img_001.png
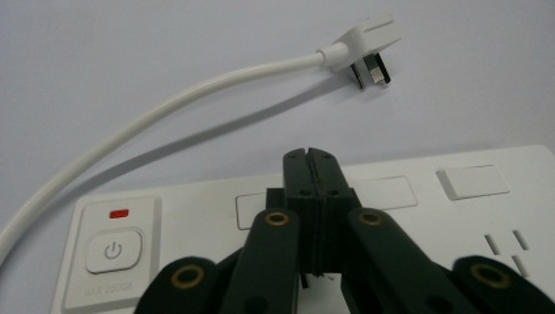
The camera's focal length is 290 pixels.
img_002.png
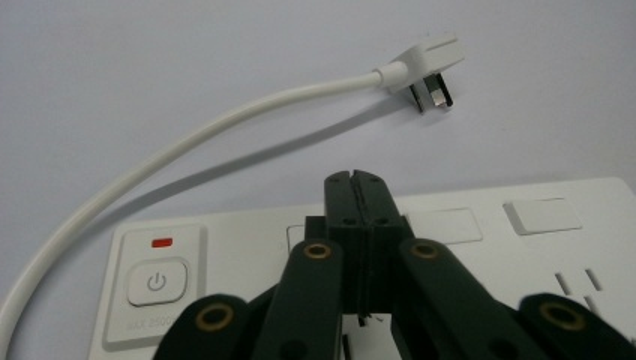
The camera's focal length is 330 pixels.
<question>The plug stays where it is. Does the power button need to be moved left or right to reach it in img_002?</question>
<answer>right</answer>
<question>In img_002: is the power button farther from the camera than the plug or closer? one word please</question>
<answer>closer</answer>
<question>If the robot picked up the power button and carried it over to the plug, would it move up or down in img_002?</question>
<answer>up</answer>
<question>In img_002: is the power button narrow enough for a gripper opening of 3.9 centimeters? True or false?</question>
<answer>True.</answer>
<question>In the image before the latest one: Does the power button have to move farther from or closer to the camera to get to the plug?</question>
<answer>farther</answer>
